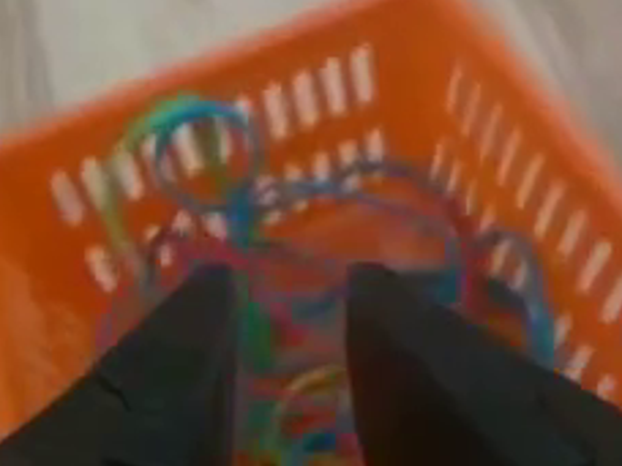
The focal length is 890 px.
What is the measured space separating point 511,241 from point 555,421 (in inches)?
5.02

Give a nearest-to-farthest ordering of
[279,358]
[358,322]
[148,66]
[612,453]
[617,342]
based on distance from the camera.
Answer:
1. [612,453]
2. [358,322]
3. [617,342]
4. [279,358]
5. [148,66]

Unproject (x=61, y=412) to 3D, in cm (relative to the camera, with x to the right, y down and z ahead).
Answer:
(-1.9, 1.4, 6.7)

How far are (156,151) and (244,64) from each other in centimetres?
2.6

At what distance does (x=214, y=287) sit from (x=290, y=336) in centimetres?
10.1

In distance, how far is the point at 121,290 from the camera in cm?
20.1

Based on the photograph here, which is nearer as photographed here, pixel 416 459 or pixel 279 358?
pixel 416 459

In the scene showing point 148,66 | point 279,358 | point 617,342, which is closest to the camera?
point 617,342

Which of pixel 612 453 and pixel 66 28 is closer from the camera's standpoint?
pixel 612 453

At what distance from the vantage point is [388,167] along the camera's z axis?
21.2 cm

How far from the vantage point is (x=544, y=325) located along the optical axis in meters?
0.19

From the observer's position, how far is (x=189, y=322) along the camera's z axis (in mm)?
86

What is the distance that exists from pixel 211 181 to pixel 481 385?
12.8 centimetres

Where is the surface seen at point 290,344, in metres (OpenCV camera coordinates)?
(-0.005, 0.024, 0.196)

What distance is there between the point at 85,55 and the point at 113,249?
3.68 inches

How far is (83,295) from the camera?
19.8 centimetres

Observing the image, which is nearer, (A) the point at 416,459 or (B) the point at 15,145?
(A) the point at 416,459

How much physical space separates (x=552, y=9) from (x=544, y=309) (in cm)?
10.6

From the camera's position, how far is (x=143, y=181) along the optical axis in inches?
7.41

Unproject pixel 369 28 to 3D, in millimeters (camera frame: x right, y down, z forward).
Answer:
(12, -44, 186)

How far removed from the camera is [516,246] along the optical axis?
0.19 meters

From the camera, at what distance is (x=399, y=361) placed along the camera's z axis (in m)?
0.09

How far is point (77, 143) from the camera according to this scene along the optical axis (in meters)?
0.18
